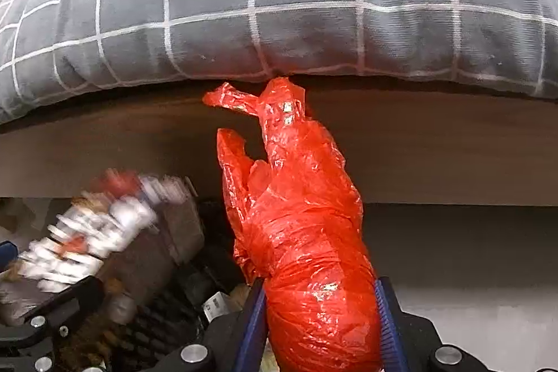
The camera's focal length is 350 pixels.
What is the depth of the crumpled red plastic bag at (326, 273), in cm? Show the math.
Physical size ≈ 3.5 cm
Opposite edges: (263, 286), (371, 265)
Size in the image = √((371 - 263)² + (286 - 265)²) = 110 px
Distance = focal length × physical size / size in the image = 350 × 3.5 / 110 = 11.1 cm
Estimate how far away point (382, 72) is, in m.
0.168
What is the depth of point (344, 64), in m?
0.163
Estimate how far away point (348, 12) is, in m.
0.141
